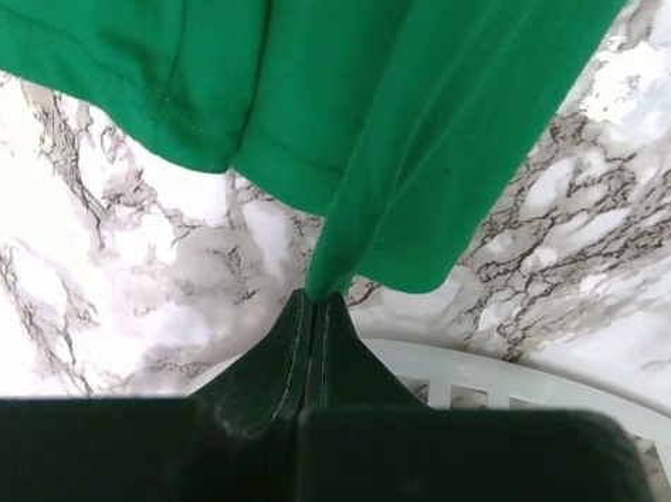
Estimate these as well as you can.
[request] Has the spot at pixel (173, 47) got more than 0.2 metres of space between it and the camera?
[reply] no
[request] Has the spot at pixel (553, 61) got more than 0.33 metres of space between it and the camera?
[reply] no
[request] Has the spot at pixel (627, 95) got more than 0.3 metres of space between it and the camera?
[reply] no
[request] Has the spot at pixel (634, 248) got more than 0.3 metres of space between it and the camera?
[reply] no
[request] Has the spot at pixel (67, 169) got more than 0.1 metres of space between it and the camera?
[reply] yes
